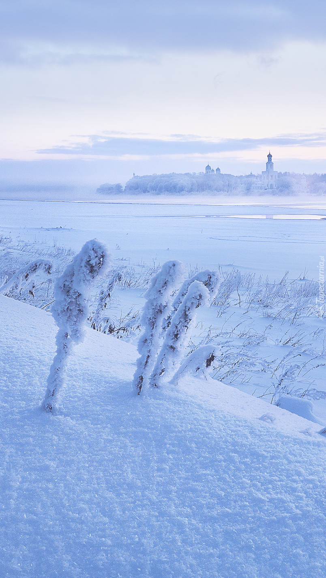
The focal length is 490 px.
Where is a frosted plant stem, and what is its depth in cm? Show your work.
Location: (179, 333)
Edges: (155, 386), (201, 283)
Size in the image = √((201 − 155)² + (386 − 283)²) = 113 px
True size ≈ 32.0 cm
Distance = focal length × true size ÷ size in the image = 490 × 32.0 ÷ 113 = 138.8 cm
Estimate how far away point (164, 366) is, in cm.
137.2
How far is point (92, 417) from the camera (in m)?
1.17
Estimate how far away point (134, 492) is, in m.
0.95
